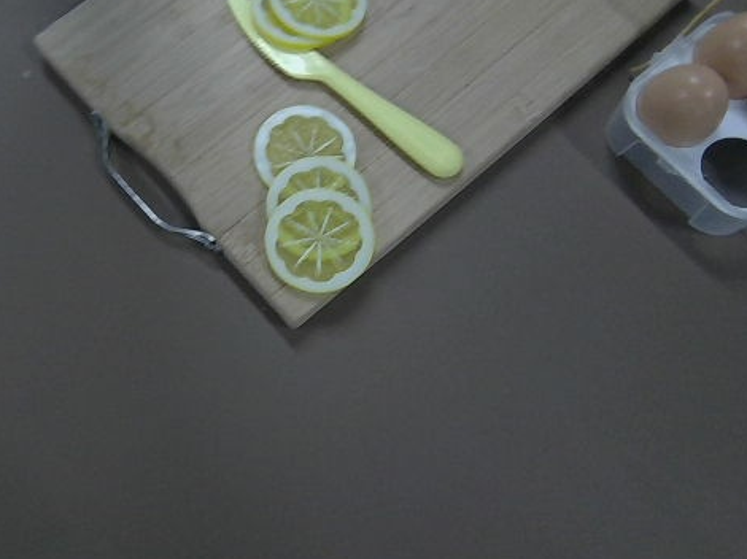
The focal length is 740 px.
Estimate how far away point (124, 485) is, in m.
0.393
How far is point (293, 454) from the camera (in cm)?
39.6
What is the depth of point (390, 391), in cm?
40.4
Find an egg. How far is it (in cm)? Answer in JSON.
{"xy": [682, 104], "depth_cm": 38.9}
